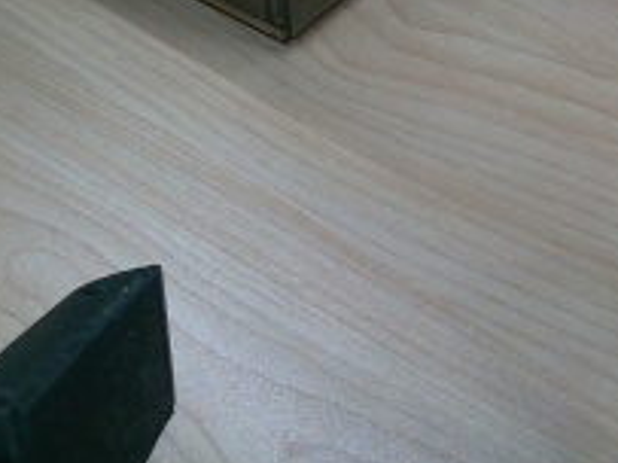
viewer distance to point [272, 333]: 14.0 cm
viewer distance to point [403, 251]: 14.9 cm
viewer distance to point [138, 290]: 8.8 cm
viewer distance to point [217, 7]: 20.1 cm
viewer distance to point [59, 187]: 16.7 cm
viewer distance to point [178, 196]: 16.3 cm
